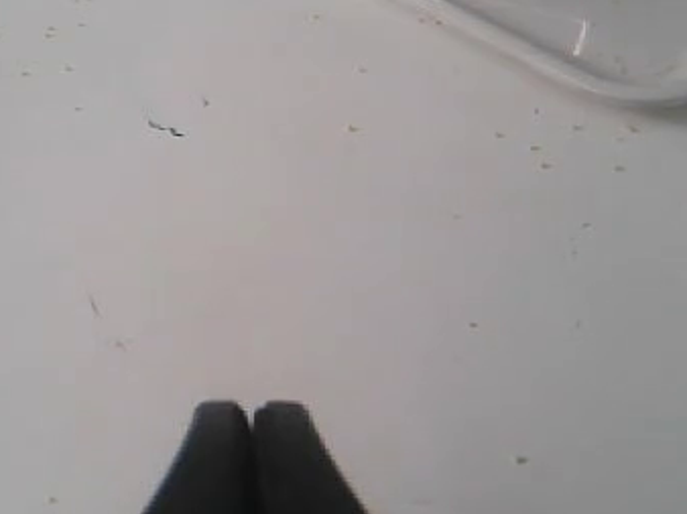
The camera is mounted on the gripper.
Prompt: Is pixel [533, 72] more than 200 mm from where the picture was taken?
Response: yes

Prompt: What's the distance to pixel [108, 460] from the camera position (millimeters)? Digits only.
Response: 230

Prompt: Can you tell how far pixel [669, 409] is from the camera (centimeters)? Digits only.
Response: 23.7

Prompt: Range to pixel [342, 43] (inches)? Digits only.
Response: 13.0

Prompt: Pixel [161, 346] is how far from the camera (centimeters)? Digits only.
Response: 25.0

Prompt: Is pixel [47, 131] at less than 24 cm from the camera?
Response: no

